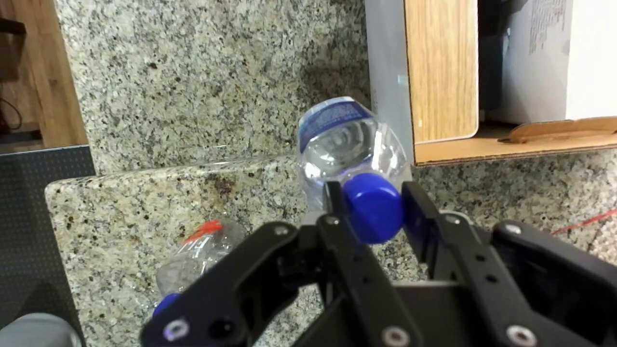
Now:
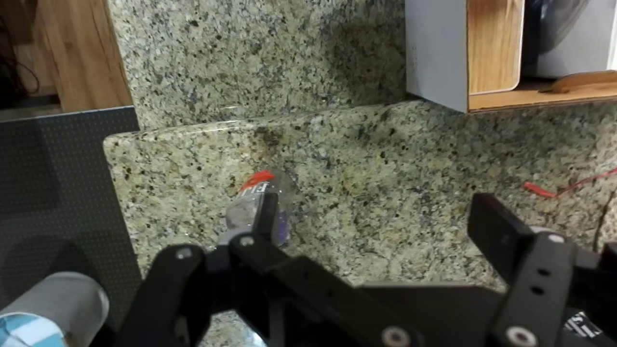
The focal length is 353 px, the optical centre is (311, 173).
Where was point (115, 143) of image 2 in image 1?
[57, 191]
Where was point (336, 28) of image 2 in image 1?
[299, 71]
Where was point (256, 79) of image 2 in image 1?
[216, 122]
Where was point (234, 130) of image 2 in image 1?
[184, 177]
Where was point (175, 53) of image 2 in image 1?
[132, 95]
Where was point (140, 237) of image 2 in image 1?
[82, 291]
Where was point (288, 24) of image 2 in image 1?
[249, 66]
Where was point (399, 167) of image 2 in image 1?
hidden
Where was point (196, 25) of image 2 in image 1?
[155, 67]
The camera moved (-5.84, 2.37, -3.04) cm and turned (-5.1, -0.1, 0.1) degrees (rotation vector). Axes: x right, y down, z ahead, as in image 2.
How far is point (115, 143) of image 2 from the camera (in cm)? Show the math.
Match in image 1: (57, 191)
Lens distortion: small
Without the rotation = (57, 191) rotated by (5.1, 0.1, -0.1) degrees = (58, 160)
Shift in x = 58 - 115 = -57 px
Pixels from centre = 58 - 311 = -253 px
Depth = (focal length * move right - pixels from centre * move ahead) / shift = (353 * (-5.84) - (-253) * (-3.04)) / (-57) = (-2061.52 - 769.12) / (-57) = -2830.64 / (-57) = 49.7 cm
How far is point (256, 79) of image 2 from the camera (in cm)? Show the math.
Match in image 1: (216, 122)
Lens distortion: small
Without the rotation = (216, 122) rotated by (5.1, 0.1, -0.1) degrees = (215, 90)
Shift in x = 215 - 256 = -41 px
Pixels from centre = 215 - 311 = -96 px
Depth = (focal length * move right - pixels from centre * move ahead) / shift = (353 * (-5.84) - (-96) * (-3.04)) / (-41) = (-2061.52 - 291.84) / (-41) = -2353.36 / (-41) = 57.4 cm
